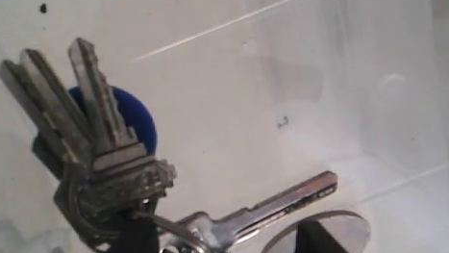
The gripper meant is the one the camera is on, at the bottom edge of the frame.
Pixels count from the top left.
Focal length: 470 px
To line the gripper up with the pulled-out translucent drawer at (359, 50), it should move 8.4 centimetres right and 1.1 centimetres up.
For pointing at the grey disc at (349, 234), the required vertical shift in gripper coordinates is down.
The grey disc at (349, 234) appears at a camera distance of 34.7 centimetres.
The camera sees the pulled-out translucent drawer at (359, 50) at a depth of 30.4 centimetres.
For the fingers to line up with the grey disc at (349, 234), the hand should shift 8.8 centimetres right.
